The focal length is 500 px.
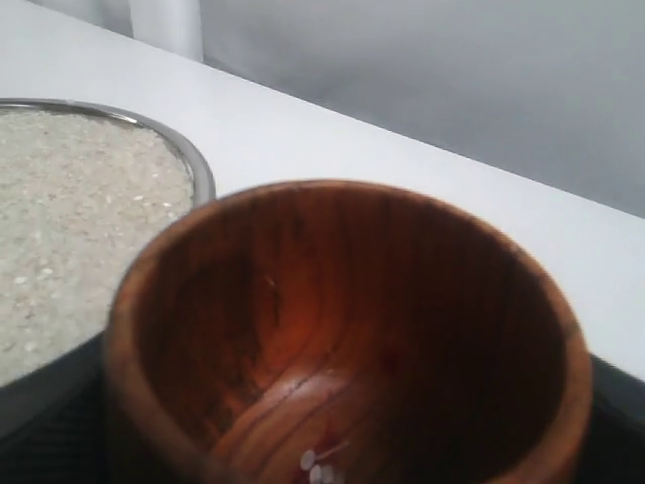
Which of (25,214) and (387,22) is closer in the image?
(25,214)

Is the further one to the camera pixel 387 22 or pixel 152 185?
pixel 387 22

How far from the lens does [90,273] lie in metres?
0.176

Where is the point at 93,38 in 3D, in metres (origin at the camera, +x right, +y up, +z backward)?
(-0.215, 0.172, -0.471)

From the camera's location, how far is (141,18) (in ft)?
1.550

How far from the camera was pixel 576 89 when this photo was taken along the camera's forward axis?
0.299 meters

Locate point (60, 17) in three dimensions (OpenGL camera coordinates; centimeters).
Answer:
(-27.5, 21.5, -52.8)

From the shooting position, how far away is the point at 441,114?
37.7cm

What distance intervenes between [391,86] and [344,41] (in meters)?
0.057

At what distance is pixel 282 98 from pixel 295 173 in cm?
12.1

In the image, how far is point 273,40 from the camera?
46.8 centimetres

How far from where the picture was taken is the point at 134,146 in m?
0.236

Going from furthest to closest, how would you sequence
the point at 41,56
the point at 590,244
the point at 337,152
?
the point at 41,56 → the point at 337,152 → the point at 590,244

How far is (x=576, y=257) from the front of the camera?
0.242m

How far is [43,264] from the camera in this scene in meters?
0.182

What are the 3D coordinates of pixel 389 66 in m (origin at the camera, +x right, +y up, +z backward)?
(0.053, 0.123, -0.392)

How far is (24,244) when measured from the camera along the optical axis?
0.630 ft

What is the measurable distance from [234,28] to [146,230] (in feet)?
1.179

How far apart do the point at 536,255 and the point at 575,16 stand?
0.478ft

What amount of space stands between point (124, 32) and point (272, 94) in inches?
9.28

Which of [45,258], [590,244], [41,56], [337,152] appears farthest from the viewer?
[41,56]

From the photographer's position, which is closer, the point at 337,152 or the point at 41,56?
the point at 337,152

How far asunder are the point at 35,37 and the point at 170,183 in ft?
1.174
